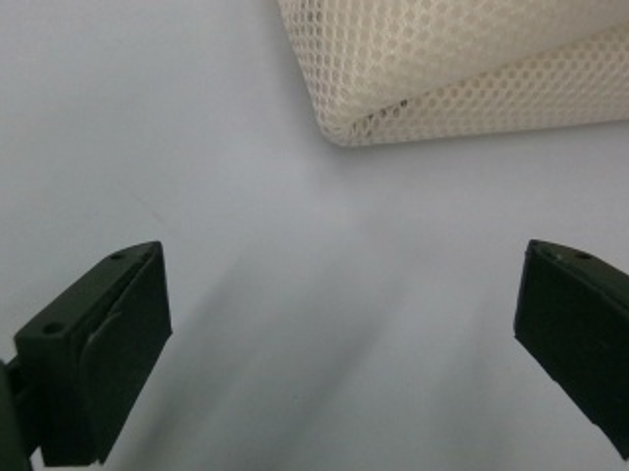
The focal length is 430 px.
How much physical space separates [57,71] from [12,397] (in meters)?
0.133

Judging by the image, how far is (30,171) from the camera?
0.134 m

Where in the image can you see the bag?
[433, 89]

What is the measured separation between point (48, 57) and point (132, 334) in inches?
4.95

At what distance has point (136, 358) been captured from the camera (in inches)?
3.11

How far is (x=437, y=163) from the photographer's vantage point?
0.542 ft

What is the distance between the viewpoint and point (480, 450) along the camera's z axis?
128 mm

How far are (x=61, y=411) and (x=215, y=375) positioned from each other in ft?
0.207

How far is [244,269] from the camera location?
137mm

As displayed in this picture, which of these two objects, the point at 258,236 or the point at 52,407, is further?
the point at 258,236

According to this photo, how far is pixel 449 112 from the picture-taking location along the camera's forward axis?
0.146m

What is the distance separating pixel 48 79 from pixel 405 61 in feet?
0.401

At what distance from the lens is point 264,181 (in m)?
0.150

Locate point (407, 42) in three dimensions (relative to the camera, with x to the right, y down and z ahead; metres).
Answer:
(0.025, -0.053, 0.117)

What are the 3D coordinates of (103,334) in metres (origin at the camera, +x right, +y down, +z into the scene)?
(-0.034, 0.016, 0.068)

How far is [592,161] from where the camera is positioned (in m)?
0.180

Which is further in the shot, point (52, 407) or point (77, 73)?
point (77, 73)
